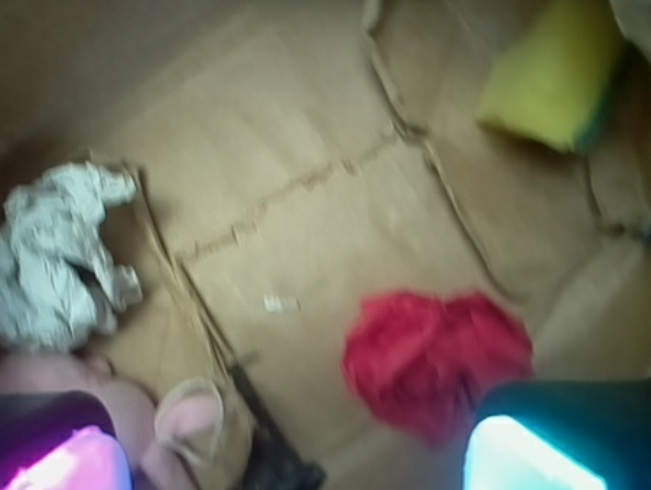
estimated depth of the surface at [368, 44] ... 19.5 cm
camera depth of the surface at [404, 259] ... 19.2 cm
Euclidean the surface at [273, 162]–the surface at [474, 107] ... 8.5 cm
measured distance the surface at [58, 83] to the surface at [404, 259] ... 15.3 cm
the surface at [78, 151] / the surface at [322, 377] distance ... 13.5 cm
the surface at [273, 162] observed depth ... 19.2 cm
depth of the surface at [322, 377] ... 18.5 cm
